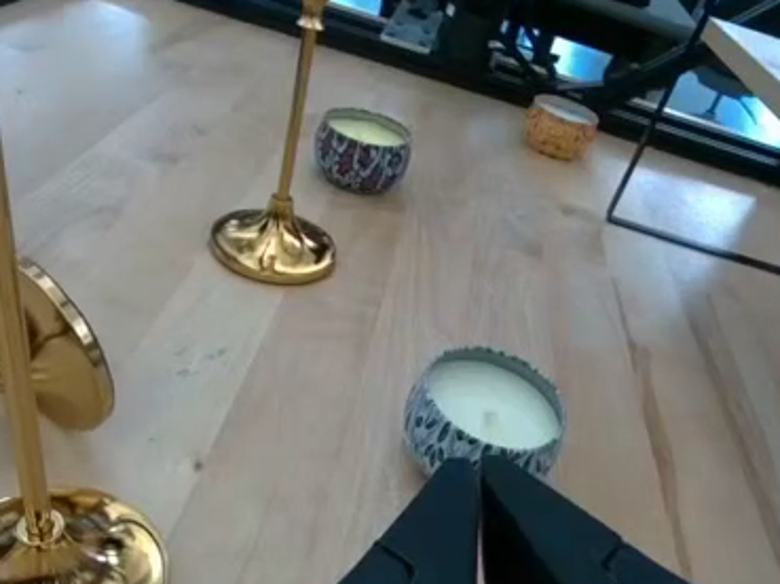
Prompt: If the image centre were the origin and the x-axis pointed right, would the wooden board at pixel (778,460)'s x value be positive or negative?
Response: positive

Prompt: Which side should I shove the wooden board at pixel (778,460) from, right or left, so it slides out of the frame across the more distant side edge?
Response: right

